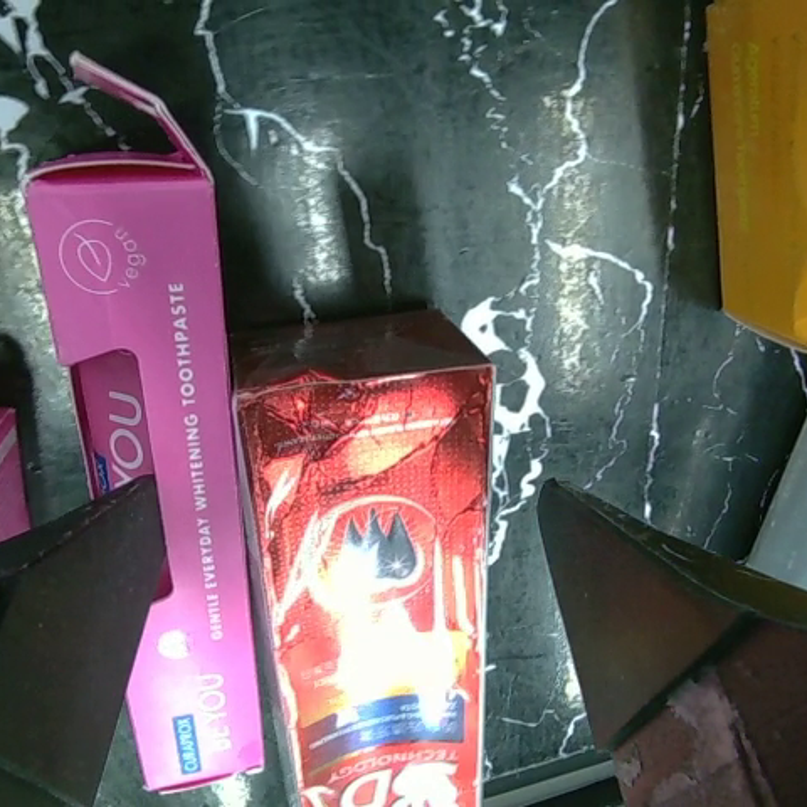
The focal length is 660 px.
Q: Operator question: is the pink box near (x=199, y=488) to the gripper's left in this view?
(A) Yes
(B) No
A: A
